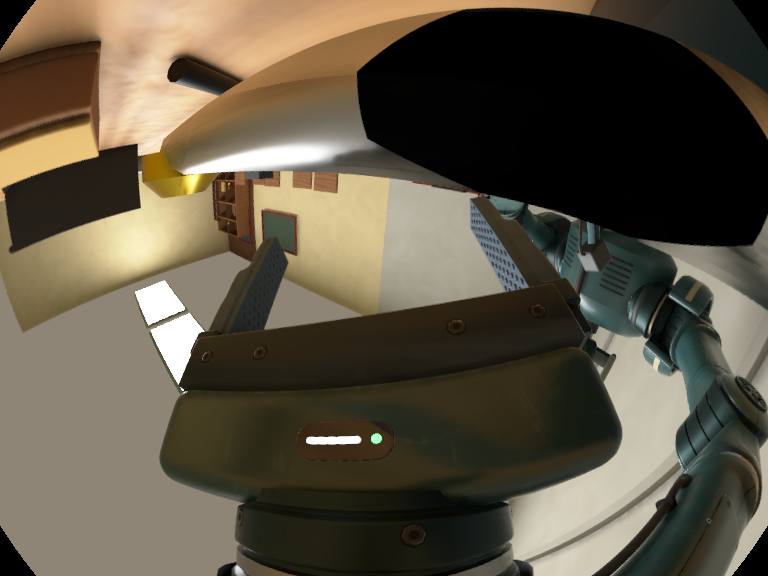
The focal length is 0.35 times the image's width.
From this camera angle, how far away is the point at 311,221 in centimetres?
459.3

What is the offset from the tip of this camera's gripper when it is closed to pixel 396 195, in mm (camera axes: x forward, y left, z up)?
(3365, -174, 1211)

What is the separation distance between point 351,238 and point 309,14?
4208mm

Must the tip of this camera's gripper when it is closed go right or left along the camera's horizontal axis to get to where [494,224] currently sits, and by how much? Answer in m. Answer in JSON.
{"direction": "right", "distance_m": 0.056}

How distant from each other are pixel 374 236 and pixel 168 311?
13.003 feet

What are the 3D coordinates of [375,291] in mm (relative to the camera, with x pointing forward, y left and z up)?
(4268, 133, -55)

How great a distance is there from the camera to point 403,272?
3.86 metres

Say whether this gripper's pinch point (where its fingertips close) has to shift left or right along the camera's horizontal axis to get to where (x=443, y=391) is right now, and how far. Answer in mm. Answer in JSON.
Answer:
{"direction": "right", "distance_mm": 18}

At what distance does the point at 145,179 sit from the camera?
0.175 feet

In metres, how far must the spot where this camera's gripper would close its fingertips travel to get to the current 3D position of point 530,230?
0.46

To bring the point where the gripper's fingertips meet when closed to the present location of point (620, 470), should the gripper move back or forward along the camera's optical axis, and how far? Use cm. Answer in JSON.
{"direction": "forward", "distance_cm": 46.2}

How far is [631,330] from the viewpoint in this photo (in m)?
0.38

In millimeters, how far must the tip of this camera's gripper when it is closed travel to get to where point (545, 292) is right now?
105

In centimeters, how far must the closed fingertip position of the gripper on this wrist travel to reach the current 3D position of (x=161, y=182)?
11.0

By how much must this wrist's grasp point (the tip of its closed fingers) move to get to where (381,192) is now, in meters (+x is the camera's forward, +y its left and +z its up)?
(3.478, 0.028, 1.295)

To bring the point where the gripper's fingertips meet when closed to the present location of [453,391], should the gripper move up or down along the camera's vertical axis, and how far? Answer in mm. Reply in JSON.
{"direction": "down", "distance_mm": 52}

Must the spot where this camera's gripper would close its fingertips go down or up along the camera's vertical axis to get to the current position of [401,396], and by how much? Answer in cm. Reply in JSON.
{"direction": "down", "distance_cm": 5.3}

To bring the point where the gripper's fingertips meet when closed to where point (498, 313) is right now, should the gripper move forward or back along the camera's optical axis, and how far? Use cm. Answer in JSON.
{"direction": "back", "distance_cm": 8.9}

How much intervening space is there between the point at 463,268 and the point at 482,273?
10.01 inches

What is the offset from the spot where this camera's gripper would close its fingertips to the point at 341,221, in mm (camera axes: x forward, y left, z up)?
(4054, 669, 1024)
